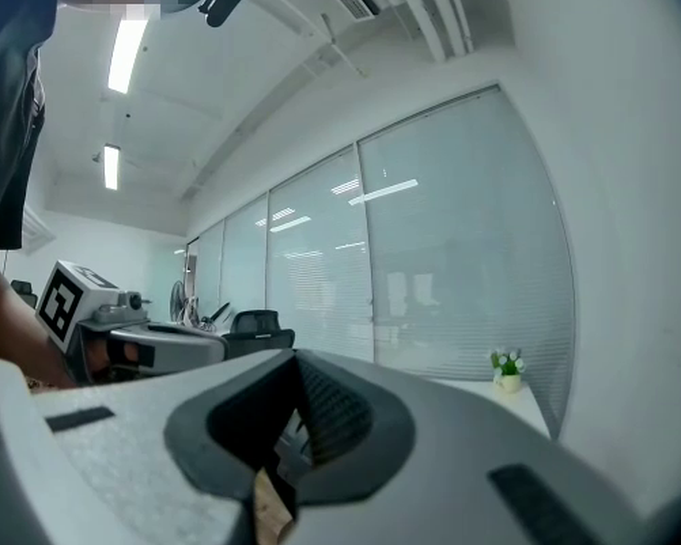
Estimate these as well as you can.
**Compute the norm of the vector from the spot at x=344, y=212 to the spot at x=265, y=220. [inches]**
39.3

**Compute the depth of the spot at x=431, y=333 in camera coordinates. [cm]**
109.5

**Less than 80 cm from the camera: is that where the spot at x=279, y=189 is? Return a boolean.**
False

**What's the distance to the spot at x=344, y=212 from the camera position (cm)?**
146.7

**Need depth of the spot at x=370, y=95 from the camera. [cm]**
135.8

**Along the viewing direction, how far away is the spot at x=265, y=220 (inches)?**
79.5

